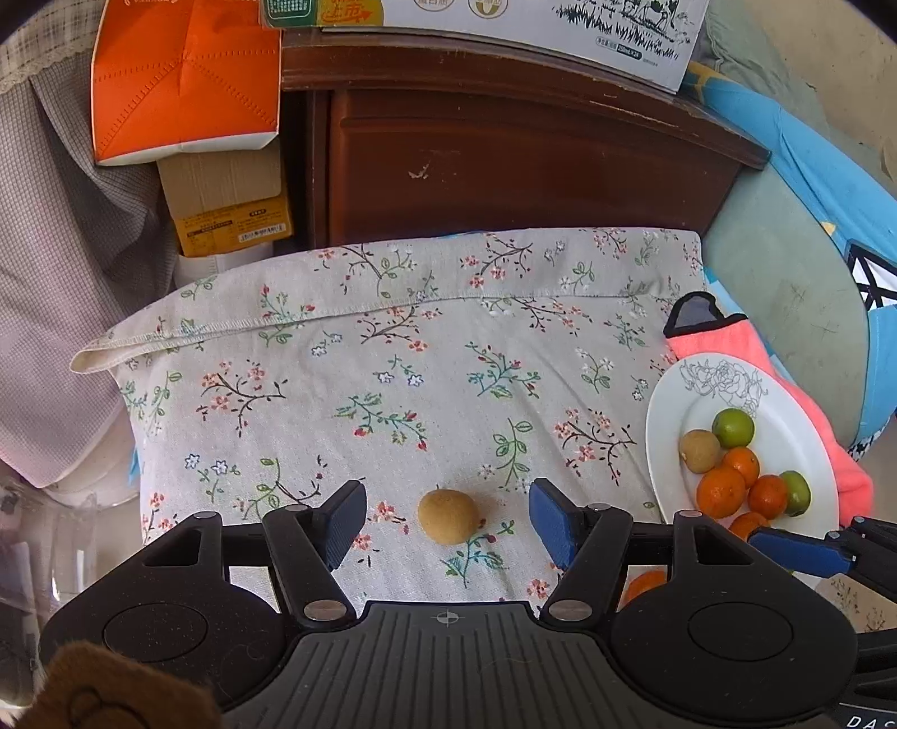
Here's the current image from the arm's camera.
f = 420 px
need width of the brown longan-like fruit
2.9 centimetres.
The dark wooden cabinet or the brown longan-like fruit, farther from camera?
The dark wooden cabinet.
How far does the camera sit from the orange box?
21.0 centimetres.
